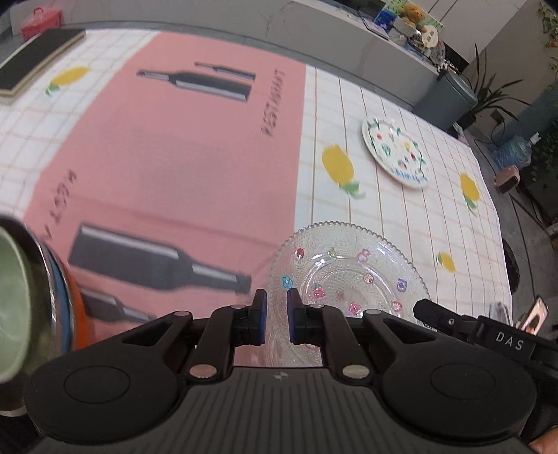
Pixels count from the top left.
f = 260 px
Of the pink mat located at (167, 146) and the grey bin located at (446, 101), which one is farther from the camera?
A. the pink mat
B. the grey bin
B. the grey bin
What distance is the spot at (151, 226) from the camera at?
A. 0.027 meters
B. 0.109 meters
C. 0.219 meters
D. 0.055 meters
C. 0.219 meters
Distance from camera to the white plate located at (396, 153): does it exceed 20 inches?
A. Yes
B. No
B. No
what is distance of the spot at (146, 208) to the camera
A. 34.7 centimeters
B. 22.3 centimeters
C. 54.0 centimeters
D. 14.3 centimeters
B. 22.3 centimeters
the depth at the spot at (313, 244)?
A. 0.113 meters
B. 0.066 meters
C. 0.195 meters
C. 0.195 meters
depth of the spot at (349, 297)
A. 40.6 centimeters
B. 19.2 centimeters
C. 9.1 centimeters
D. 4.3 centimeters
B. 19.2 centimeters
